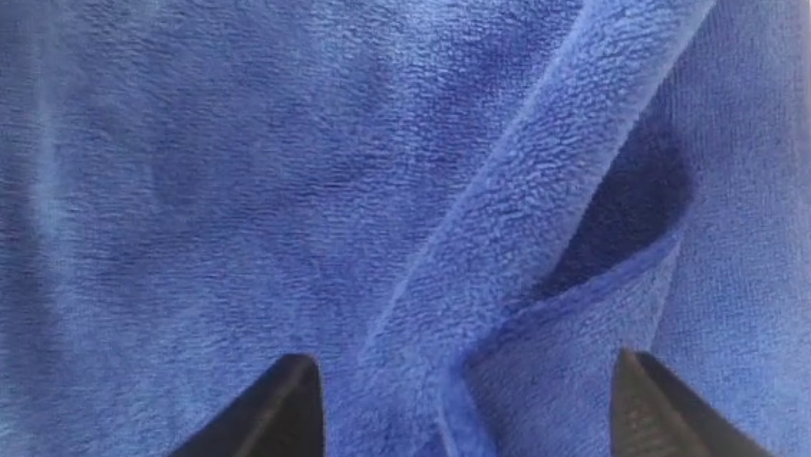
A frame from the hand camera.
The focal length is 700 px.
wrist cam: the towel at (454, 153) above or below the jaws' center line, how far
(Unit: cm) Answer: Moving 3 centimeters up aligns it.
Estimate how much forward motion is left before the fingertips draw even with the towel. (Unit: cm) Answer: About 5 centimeters.
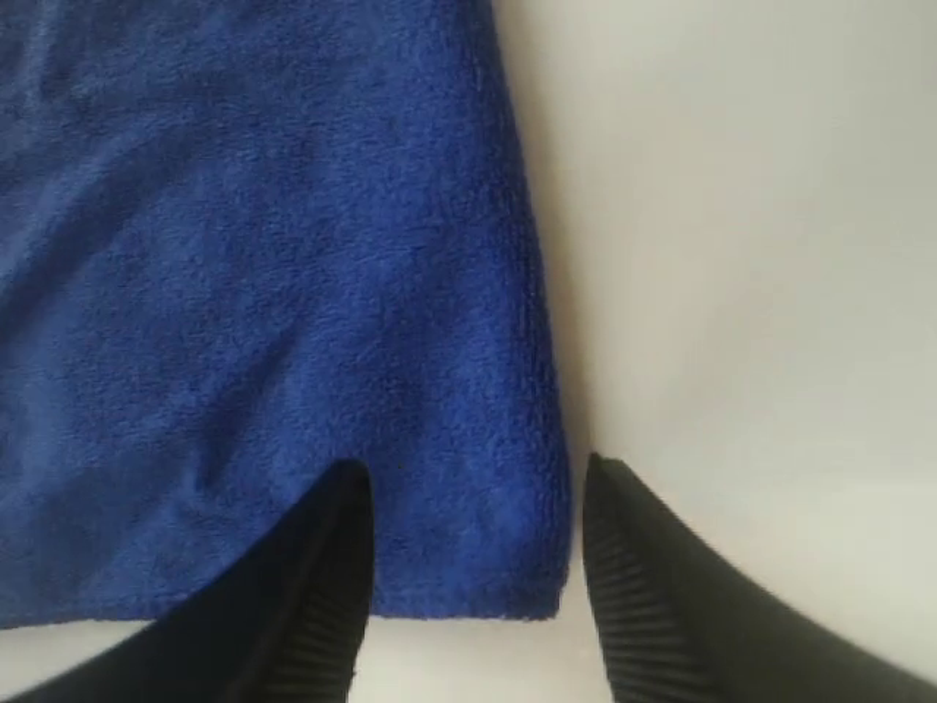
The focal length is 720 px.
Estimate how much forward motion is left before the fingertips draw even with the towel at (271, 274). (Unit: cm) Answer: About 5 centimeters.
